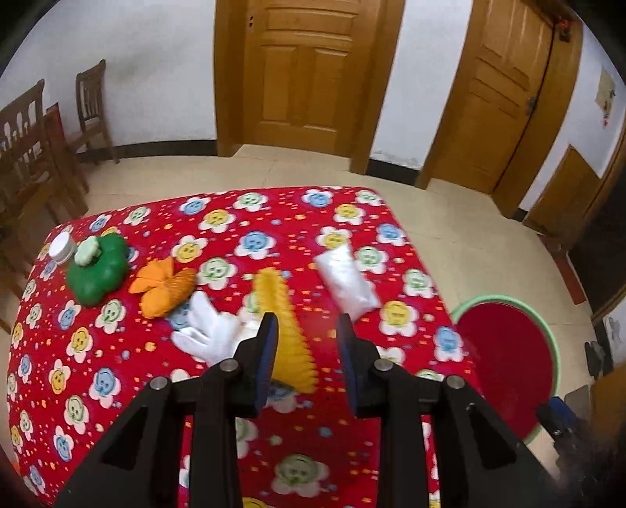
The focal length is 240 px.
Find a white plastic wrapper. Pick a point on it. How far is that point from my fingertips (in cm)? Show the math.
Where the fingertips would meet: at (310, 321), depth ≈ 13.1 cm
White plastic wrapper: at (351, 290), depth ≈ 19.5 cm
Forward = object depth − fingertip depth = 19.5 − 13.1 = 6.4 cm
Right of the fingertips ≈ 3.4 cm
Down from the fingertips ≈ -0.9 cm
Distance = √(forward² + right² + down²) = √(6.4² + 3.4² + (-0.9)²) = 7.3 cm
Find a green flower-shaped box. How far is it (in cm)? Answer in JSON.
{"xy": [112, 244], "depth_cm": 20.1}
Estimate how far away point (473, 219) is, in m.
1.359
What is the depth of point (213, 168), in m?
1.361
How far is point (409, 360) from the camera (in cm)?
18.2
